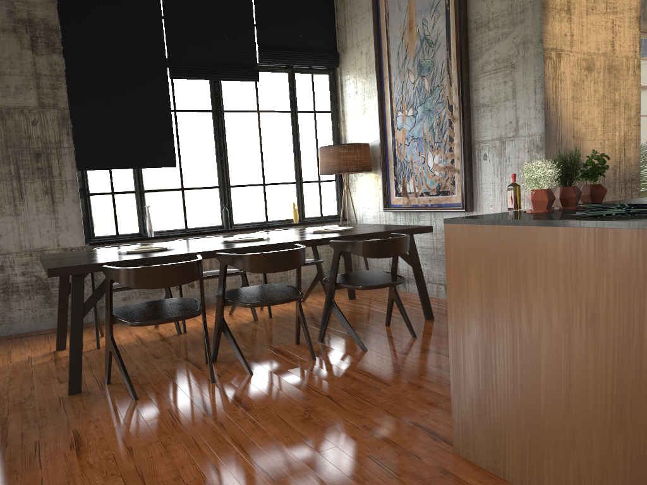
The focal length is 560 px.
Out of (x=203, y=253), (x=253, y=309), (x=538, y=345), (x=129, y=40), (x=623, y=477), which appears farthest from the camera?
(x=129, y=40)

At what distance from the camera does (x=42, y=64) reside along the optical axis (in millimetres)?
6571

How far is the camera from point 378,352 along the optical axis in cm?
495

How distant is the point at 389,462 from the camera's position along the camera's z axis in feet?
9.68

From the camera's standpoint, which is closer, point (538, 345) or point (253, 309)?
point (538, 345)

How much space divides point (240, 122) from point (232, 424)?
17.3ft

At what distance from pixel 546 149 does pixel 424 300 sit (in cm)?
193

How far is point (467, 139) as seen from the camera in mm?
6211

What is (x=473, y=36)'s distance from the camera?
238 inches

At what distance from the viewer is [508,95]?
5.73 m

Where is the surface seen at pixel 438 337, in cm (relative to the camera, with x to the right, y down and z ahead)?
(109, 73, 529)

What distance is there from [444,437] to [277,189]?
5597 mm

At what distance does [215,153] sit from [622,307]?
6.47m

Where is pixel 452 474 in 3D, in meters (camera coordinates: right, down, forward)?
(0.64, 1.06, 2.78)

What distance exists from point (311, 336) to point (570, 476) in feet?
11.5

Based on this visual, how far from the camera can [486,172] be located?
20.1ft

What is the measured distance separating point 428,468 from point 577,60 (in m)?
4.51

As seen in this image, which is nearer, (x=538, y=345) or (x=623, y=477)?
(x=623, y=477)

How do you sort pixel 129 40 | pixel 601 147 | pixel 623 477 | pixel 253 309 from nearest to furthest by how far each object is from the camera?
pixel 623 477
pixel 601 147
pixel 253 309
pixel 129 40

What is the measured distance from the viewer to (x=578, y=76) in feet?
18.2

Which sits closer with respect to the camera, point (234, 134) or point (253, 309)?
point (253, 309)

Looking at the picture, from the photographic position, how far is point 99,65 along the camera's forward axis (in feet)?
22.6

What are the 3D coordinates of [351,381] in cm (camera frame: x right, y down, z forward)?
(21, 92, 423)
